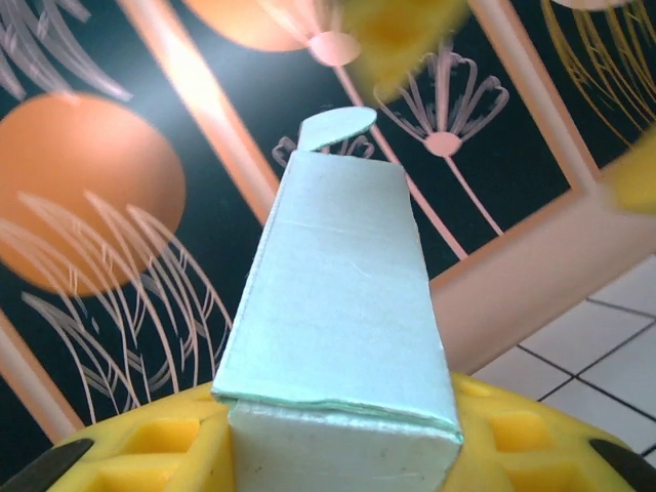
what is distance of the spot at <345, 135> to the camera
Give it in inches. About 5.9 inches.
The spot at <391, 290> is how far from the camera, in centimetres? The spot at <391, 290> sits about 8.8 centimetres away.
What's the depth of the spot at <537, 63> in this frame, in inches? Roughly 19.4 inches.
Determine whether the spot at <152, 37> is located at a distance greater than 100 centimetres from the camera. Nope
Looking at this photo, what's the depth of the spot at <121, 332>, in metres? 0.476 metres.
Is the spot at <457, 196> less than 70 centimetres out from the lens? Yep
